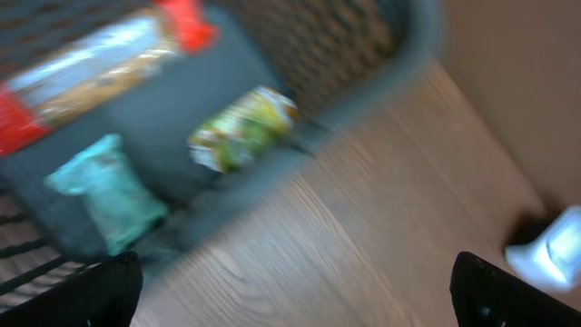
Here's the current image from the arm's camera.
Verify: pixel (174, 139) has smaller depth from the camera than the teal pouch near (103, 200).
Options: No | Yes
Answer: No
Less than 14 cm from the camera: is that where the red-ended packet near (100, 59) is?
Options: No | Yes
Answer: No
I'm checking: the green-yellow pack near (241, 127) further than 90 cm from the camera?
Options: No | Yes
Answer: No
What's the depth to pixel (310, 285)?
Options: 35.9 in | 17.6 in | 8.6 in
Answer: 17.6 in
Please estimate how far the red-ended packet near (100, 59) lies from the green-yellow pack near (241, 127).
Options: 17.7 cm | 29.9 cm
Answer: 17.7 cm
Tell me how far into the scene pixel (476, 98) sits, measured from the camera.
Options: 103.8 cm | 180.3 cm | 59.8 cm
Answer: 59.8 cm
